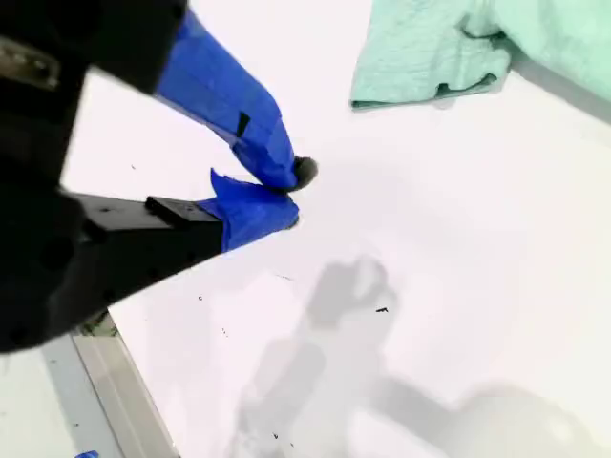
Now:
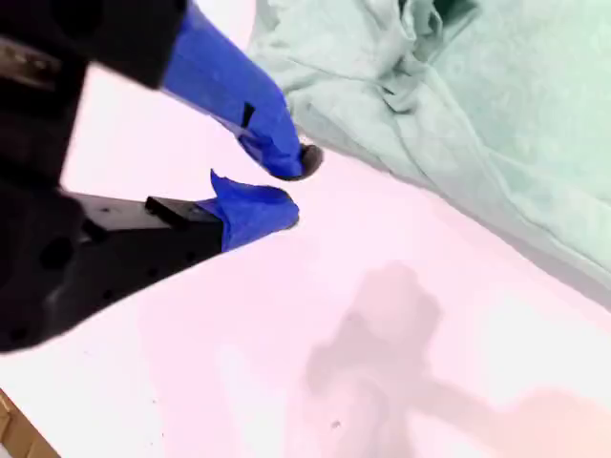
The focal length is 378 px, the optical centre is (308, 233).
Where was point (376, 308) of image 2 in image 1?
[511, 207]
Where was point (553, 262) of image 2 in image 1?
out of view
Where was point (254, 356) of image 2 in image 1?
[326, 221]
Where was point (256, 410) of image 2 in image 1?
[304, 280]
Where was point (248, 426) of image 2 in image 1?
[288, 294]
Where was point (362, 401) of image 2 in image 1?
[441, 309]
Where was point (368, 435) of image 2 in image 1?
[432, 349]
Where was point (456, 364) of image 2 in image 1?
[597, 303]
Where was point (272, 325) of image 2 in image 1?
[363, 193]
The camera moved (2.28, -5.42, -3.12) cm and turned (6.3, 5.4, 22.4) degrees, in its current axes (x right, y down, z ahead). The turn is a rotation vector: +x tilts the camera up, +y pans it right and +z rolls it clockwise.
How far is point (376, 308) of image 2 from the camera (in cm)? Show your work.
In image 1: (511, 207)
Lens distortion: small
Corrected for the turn = (511, 207) rotated by (-6.3, -5.4, -22.4) degrees = (450, 183)
Shift in y = 183 - 308 = -125 px
Pixels from centre = 183 - 233 = -50 px
Depth = (focal length × move down - pixels from centre × move ahead) / shift = (378 × (-5.42) - (-50) × (-3.12)) / (-125) = (-2048.76 - 156) / (-125) = -2204.76 / (-125) = 17.6 cm
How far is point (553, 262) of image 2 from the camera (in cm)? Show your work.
In image 1: out of view, so can't triangulate
Estimated depth ≈ 14.0 cm
